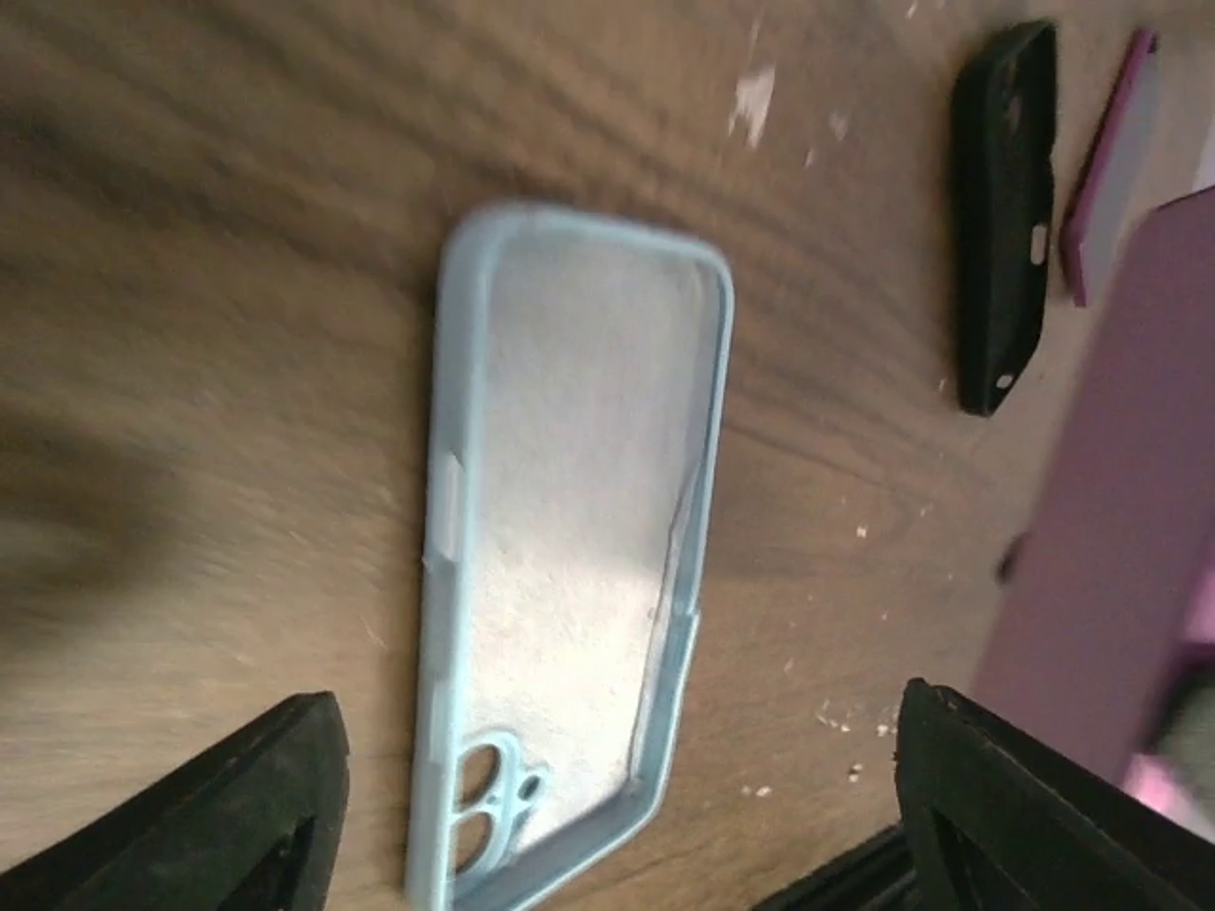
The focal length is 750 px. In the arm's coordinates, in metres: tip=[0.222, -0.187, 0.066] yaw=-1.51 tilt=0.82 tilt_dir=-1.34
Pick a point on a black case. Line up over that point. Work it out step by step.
Black case: pixel (1007, 211)
Spot straight below the gripper: (375, 583)
Error right in the picture ≈ 0.291 m
Error up in the picture ≈ 0.065 m
Picture right, in the arm's axes = (cos(yaw), sin(yaw)) = (cos(-1.51), sin(-1.51)) = (0.061, -0.998)
Picture up, in the arm's axes = (-sin(yaw), cos(yaw)) = (0.998, 0.061)
Move = error right × picture right + error up × picture up = 0.291 × (0.061, -0.998) + 0.065 × (0.998, 0.061) = (0.083, -0.286) m
Target = tip + move = (0.222, -0.187) + (0.083, -0.286) = (0.305, -0.473) m
Distance to move = √(0.083² + (-0.286)²) = 0.298 m
Lined up before moving (within 0.02 m)? 0.298 ≥ 0.02, so no
